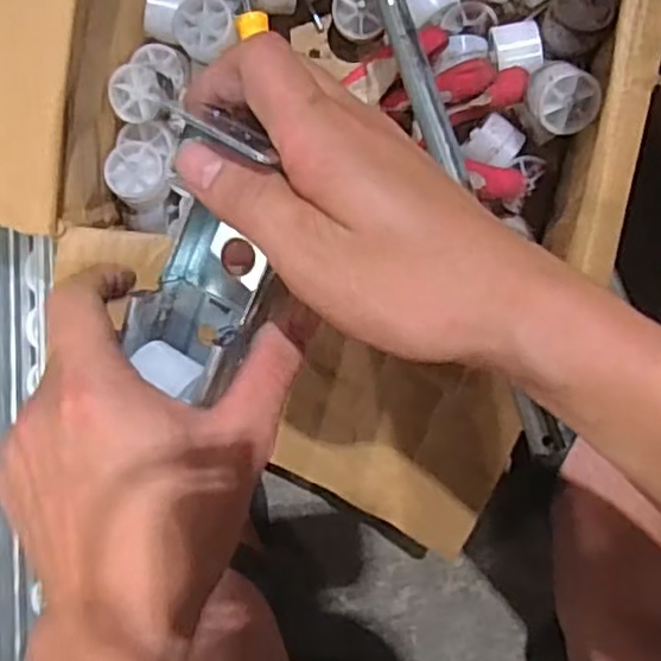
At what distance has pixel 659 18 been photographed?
1.142ft

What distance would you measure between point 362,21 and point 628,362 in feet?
0.989

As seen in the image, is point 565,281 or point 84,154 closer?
point 565,281

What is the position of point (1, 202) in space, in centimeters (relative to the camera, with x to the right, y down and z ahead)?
(-16.8, -6.5, 37.4)

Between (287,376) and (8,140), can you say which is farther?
(8,140)

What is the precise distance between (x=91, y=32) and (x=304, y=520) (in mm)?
338

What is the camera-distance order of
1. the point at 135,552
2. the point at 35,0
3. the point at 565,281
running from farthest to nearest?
the point at 35,0 > the point at 135,552 > the point at 565,281

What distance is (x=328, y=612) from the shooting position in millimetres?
535

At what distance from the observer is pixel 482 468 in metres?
0.405

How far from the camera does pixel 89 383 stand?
26.3 cm

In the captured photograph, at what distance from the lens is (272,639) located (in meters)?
0.497

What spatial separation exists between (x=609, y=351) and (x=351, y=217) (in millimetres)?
83

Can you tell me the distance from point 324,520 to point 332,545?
1.7 centimetres

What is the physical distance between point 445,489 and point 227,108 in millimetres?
252

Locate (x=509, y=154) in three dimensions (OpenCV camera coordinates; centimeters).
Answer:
(10.4, -10.3, 43.7)

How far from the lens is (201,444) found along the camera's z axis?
10.77 inches

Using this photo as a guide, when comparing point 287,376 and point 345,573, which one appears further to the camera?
point 345,573

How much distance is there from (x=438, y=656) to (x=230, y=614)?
155 millimetres

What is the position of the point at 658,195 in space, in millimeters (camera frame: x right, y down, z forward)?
(200, -84, 464)

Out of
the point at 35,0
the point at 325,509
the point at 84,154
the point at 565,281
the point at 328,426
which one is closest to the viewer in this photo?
the point at 565,281

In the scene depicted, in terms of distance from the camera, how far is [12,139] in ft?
1.193

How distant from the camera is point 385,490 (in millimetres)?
446

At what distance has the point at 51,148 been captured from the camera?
359mm
